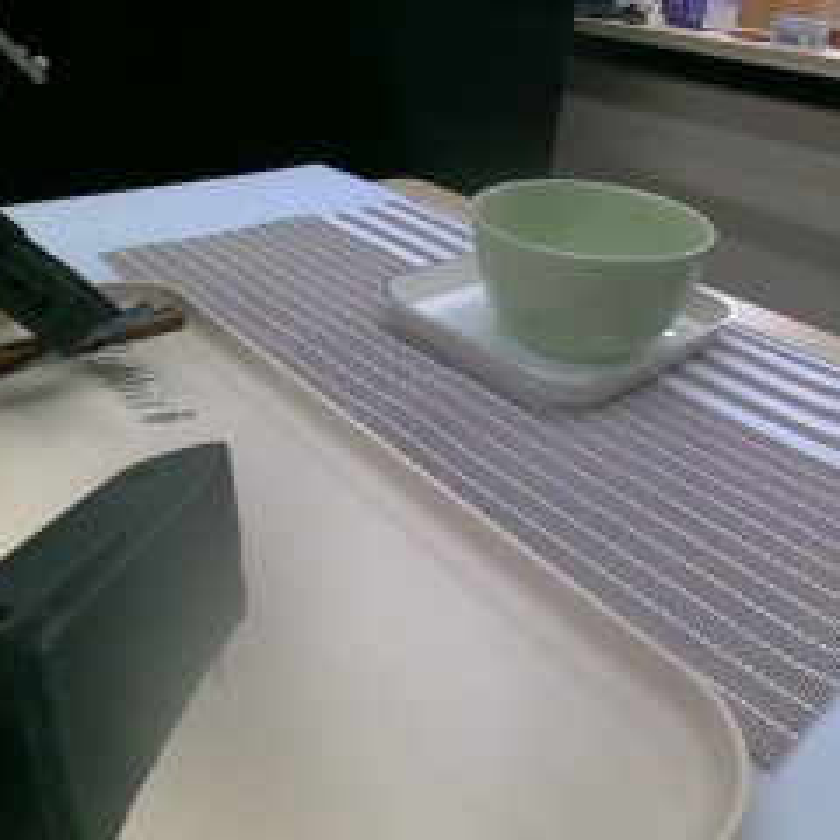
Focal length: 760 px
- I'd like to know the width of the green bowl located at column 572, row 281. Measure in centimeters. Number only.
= 10.0
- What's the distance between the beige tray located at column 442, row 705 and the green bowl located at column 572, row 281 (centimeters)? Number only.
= 19.2
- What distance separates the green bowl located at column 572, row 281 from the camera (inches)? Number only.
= 13.1
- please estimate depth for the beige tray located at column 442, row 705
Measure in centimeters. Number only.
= 20.2
